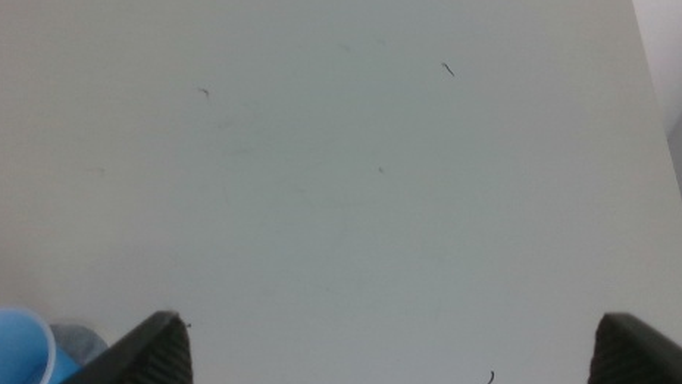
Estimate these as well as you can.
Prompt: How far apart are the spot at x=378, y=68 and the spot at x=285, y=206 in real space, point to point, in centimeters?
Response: 15.6cm

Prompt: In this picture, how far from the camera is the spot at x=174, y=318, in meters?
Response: 0.113m

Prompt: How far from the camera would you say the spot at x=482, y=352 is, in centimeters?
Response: 46.0cm

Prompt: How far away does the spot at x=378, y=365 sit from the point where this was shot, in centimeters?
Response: 46.2cm

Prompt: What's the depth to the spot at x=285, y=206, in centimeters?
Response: 53.0cm

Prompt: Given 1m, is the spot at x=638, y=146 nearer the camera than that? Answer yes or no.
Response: yes

